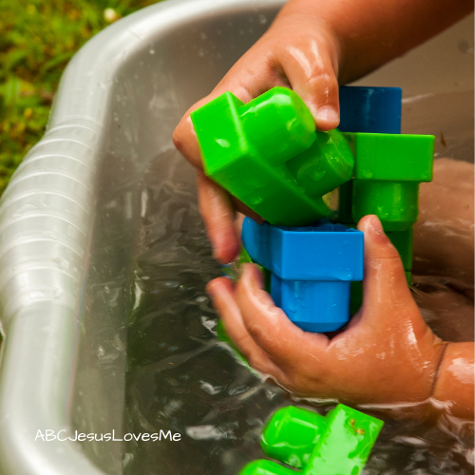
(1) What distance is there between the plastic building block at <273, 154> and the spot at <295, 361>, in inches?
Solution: approx. 3.4 inches
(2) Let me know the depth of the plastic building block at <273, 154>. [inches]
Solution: approx. 11.8 inches
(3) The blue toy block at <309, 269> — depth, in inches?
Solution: approx. 12.4 inches
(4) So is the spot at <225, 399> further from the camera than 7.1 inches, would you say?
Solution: yep
